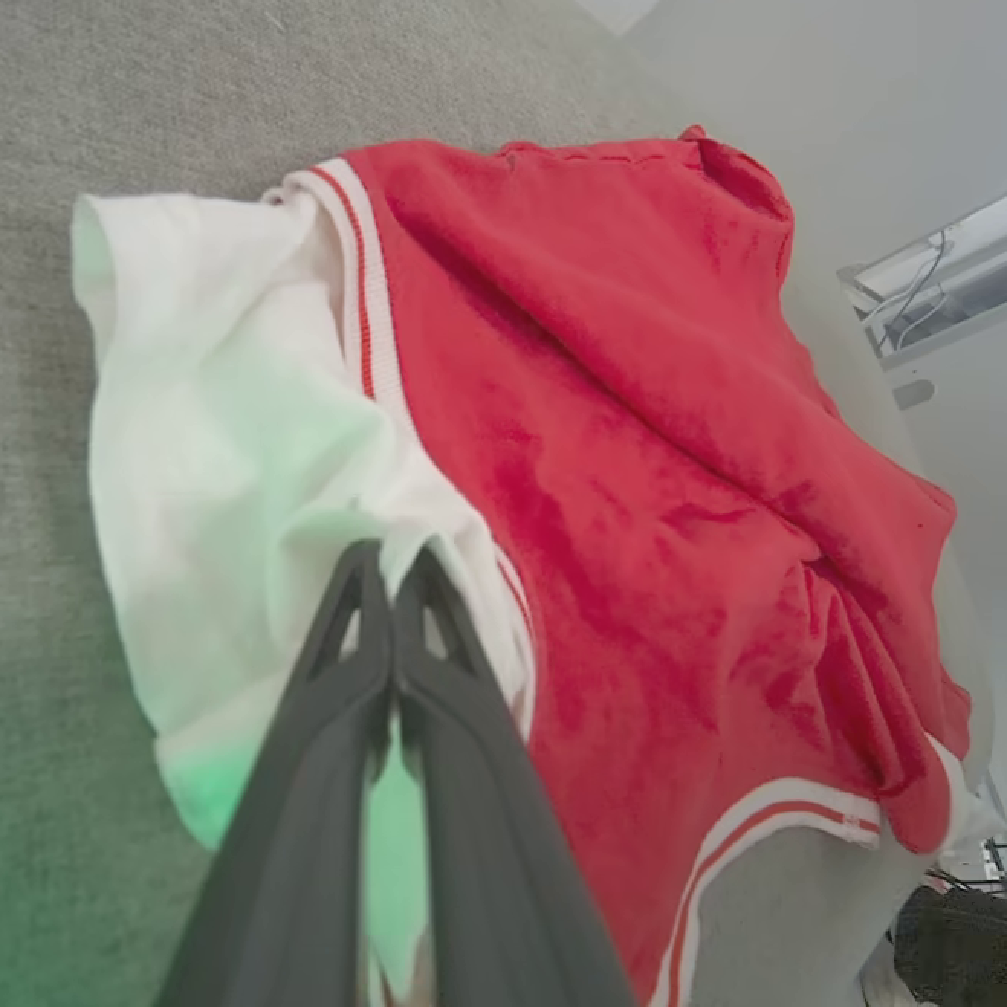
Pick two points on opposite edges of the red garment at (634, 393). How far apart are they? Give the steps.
Actual size ≈ 24.4 cm
Opposite edges: (523, 144), (831, 831)
Size in pixels = sqrt((831 - 523)^2 + (831 - 144)^2) = 753 px
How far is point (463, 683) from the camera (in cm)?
7.8
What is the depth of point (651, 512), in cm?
20.4
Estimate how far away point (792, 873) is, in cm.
23.4
